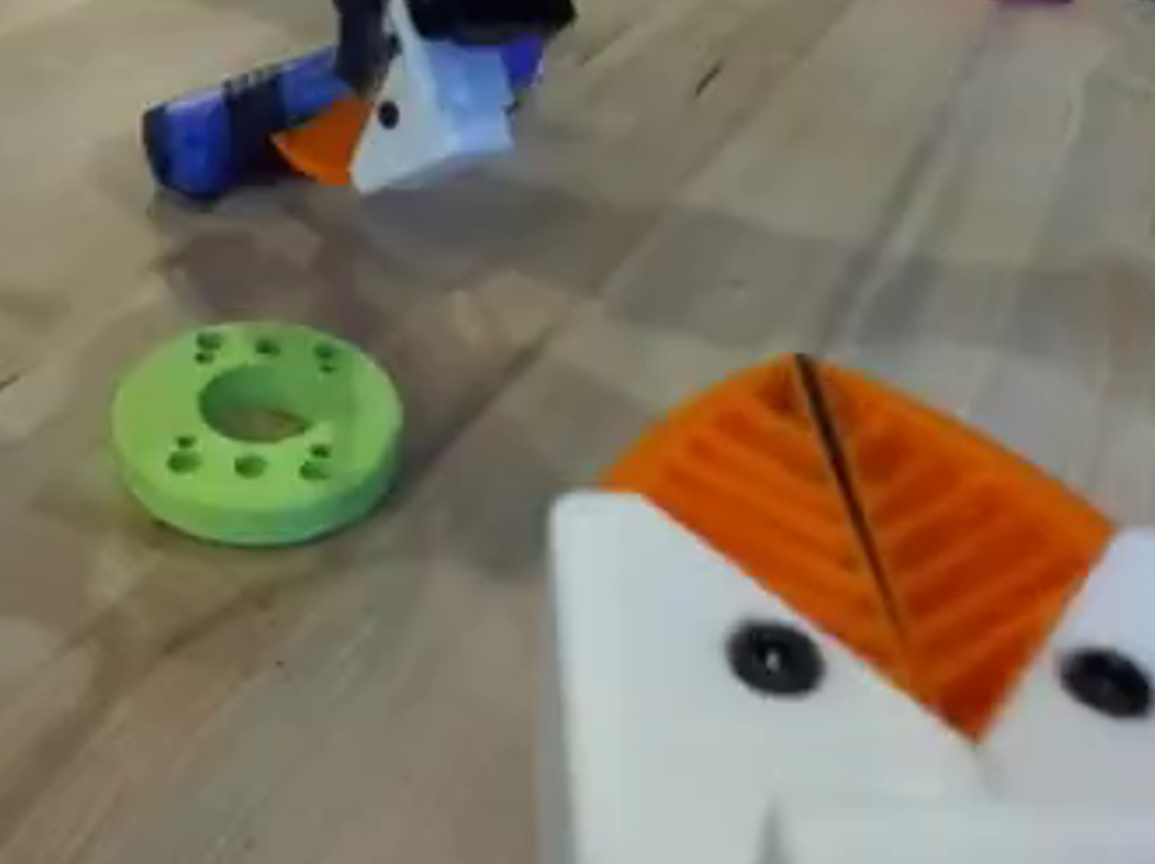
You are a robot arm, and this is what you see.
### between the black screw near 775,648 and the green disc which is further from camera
the green disc

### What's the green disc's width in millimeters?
86 mm

